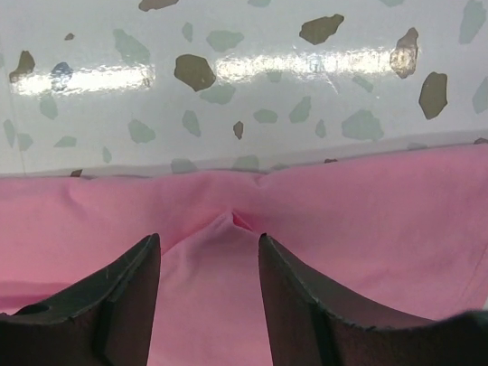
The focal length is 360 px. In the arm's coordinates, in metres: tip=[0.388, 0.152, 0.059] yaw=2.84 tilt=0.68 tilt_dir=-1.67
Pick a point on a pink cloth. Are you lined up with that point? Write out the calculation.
Pink cloth: pixel (398, 227)
Going straight down, the gripper lands at: (218, 224)
Offset right in the image: about 0.088 m
Offset up in the image: about 0.001 m
Image right, in the arm's axes = (cos(yaw), sin(yaw)) = (cos(2.84), sin(2.84)) = (-0.955, 0.297)
Image up, in the arm's axes = (-sin(yaw), cos(yaw)) = (-0.297, -0.955)
Move = offset right * image right + offset up * image up = 0.088 * (-0.955, 0.297) + 0.001 * (-0.297, -0.955) = (-0.084, 0.025) m
New position = tip + move = (0.388, 0.152) + (-0.084, 0.025) = (0.304, 0.177) m
Distance to move = sqrt((-0.084)^2 + 0.025^2) = 0.088 m
Lined up (within 0.02 m)? 0.088 >= 0.02, so no
